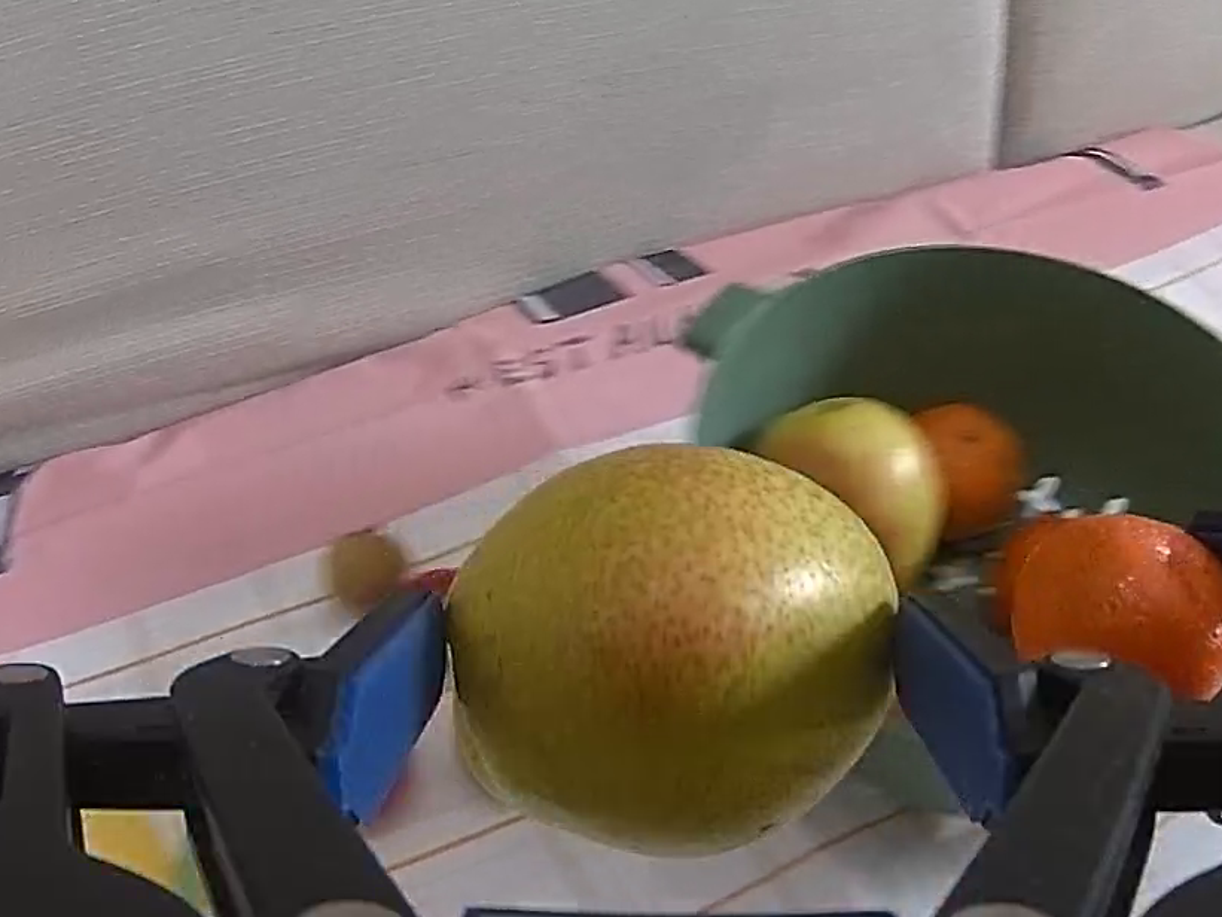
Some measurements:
<question>For the smooth yellow-green fruit located at (669, 630), the stationary target, which direction must the orange located at (1131, 590) be moved horizontally in the image?</question>
<answer>left</answer>
<question>Is the smooth yellow-green fruit located at (669, 630) wider than 4cm in width? True or false?</question>
<answer>true</answer>
